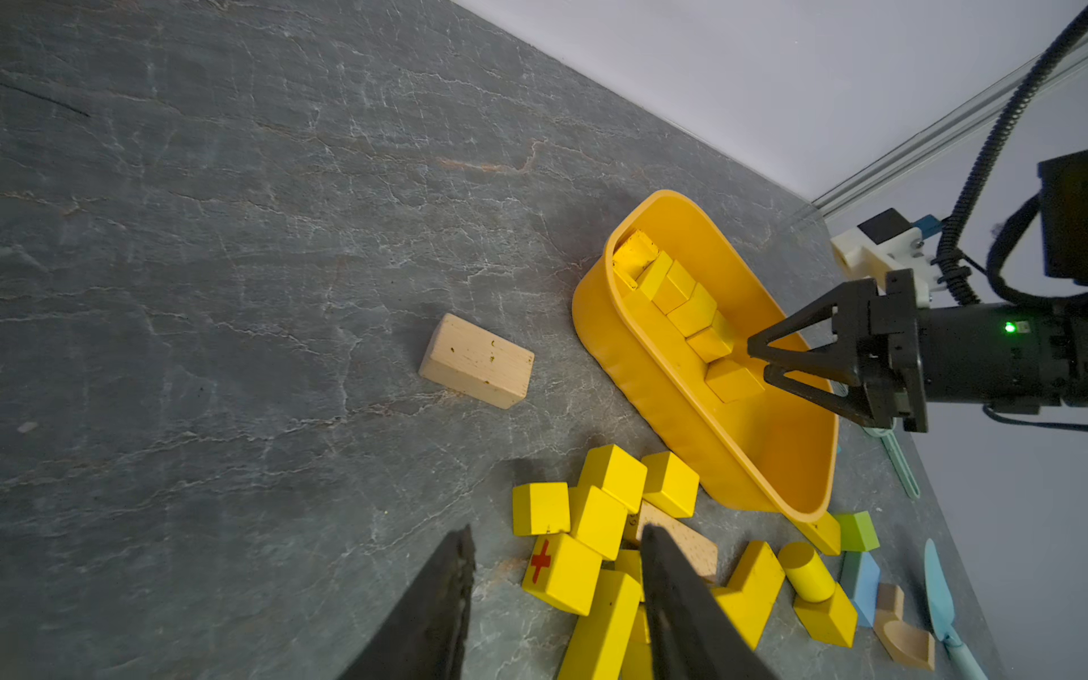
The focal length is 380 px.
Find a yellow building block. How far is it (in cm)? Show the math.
Pixel: (564, 565)
Opposite edges: (529, 560), (597, 583)
Size in pixels = √((597 - 529)² + (583 - 560)²) = 72 px
True size ≈ 3.8 cm
Distance = focal length × true size / size in pixels = 380 × 3.8 / 72 = 20.1 cm
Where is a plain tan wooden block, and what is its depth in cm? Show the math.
Pixel: (474, 362)
Opposite edges: (430, 342), (527, 383)
Size in pixels = √((527 - 430)² + (383 - 342)²) = 105 px
True size ≈ 6.0 cm
Distance = focal length × true size / size in pixels = 380 × 6.0 / 105 = 21.7 cm
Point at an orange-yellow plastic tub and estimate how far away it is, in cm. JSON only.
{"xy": [757, 445], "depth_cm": 35.9}
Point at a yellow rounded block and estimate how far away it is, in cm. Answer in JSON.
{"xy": [799, 558], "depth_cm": 31.1}
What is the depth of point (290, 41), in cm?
26.4
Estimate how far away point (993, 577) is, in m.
0.484
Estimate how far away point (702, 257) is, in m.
0.351
